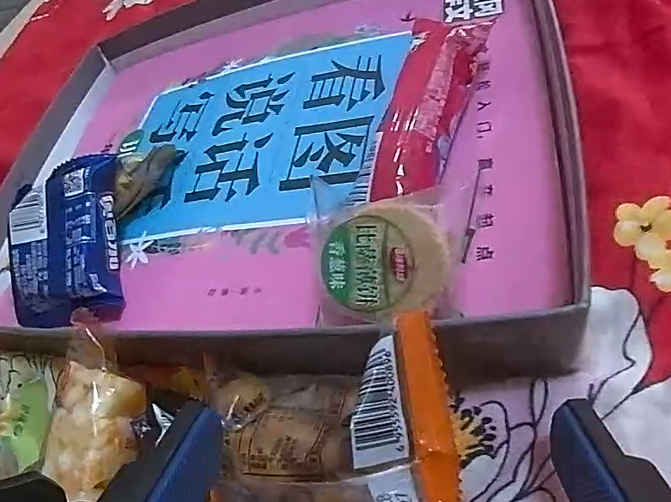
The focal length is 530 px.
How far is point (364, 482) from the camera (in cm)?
11.0
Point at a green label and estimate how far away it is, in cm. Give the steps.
Pixel: (364, 257)
Endpoints: (330, 232), (403, 295)
Size in the image = √((403 - 330)² + (295 - 232)²) = 96 px
Physical size ≈ 2.7 cm
Distance = focal length × physical size / size in the image = 530 × 2.7 / 96 = 14.9 cm
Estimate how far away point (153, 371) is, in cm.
18.4
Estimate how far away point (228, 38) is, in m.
0.30
